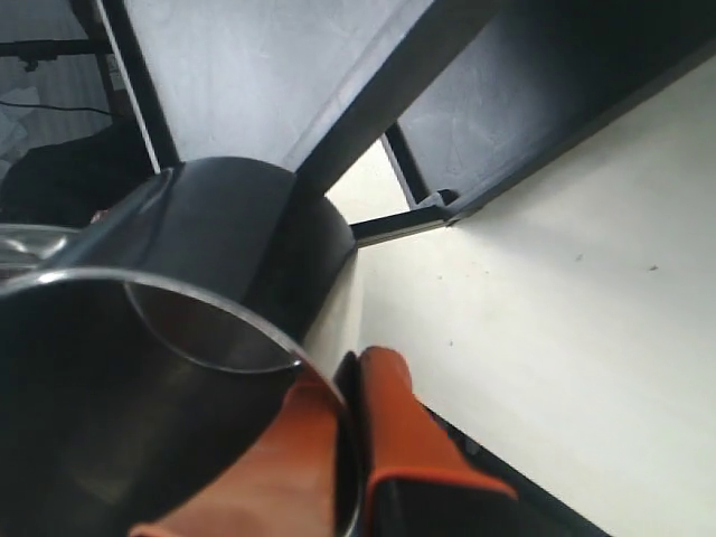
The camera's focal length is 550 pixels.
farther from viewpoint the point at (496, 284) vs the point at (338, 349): The point at (496, 284)
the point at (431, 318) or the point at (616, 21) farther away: The point at (431, 318)
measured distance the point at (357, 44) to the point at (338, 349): 3.6 inches
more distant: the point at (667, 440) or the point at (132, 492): The point at (667, 440)
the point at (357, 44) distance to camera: 6.1 inches
